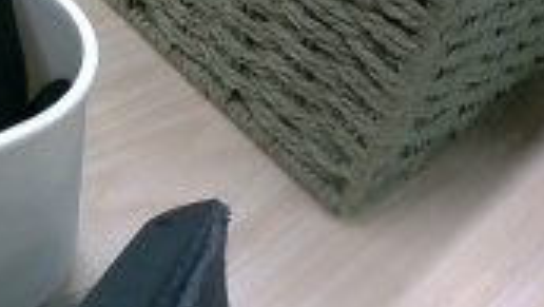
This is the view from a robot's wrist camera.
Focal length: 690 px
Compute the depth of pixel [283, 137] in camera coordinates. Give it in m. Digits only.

0.223

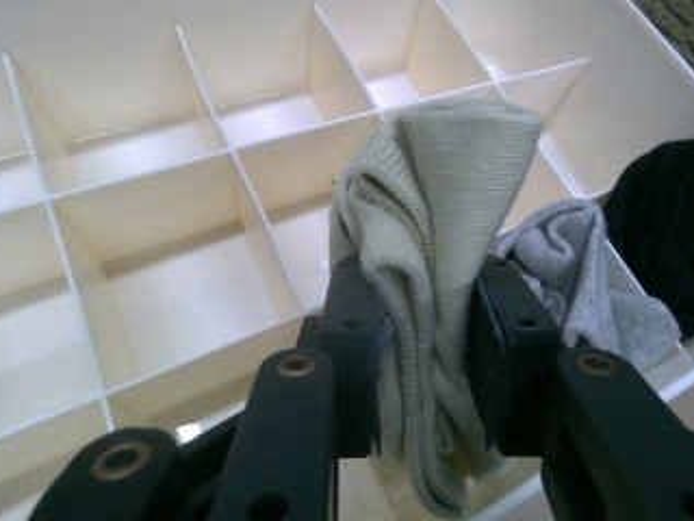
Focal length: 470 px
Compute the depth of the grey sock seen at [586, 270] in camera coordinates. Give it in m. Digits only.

0.140

